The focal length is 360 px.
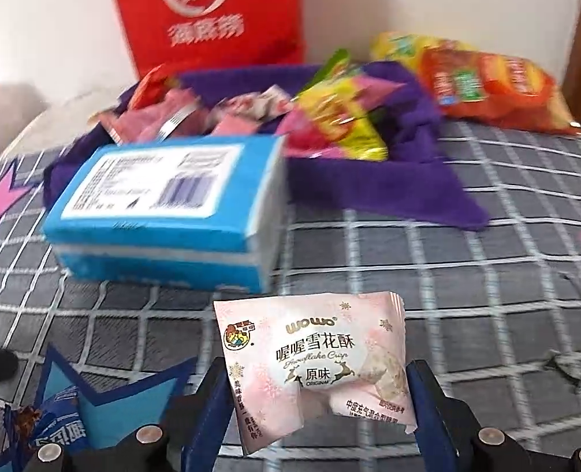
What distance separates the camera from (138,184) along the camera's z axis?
204 millimetres

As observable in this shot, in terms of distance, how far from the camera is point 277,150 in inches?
8.39

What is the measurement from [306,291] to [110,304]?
0.431ft

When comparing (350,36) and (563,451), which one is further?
(350,36)

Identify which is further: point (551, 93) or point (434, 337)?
point (551, 93)

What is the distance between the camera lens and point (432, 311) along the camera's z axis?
18.9 centimetres

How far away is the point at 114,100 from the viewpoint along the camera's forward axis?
0.49 m

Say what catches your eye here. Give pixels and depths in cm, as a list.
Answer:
- pink-and-white nougat packet [314,368]: 9.4 cm
- blue packet [54,420]: 14.1 cm

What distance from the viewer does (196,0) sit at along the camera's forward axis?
0.35 m

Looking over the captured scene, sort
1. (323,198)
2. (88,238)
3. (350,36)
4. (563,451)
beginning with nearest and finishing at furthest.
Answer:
(563,451), (88,238), (323,198), (350,36)

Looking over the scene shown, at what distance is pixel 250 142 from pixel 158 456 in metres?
0.19

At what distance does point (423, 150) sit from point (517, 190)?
9.5cm

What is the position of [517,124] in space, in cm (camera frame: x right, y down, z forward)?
(24.8, -13.3, 32.6)

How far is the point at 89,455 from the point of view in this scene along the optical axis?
66mm

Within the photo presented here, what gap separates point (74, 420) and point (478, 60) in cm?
47.9

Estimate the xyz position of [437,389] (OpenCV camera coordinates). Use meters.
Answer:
(0.041, 0.043, 0.087)

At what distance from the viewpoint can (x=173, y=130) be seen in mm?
292

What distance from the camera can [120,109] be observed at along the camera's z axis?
364 millimetres
